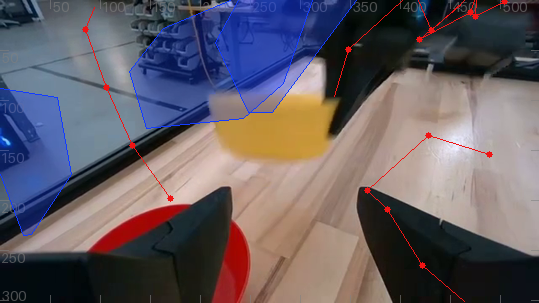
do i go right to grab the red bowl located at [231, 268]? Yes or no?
no
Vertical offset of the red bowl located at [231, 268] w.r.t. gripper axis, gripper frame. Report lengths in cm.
10.5 down
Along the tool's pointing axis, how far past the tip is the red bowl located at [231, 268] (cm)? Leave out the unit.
7.7
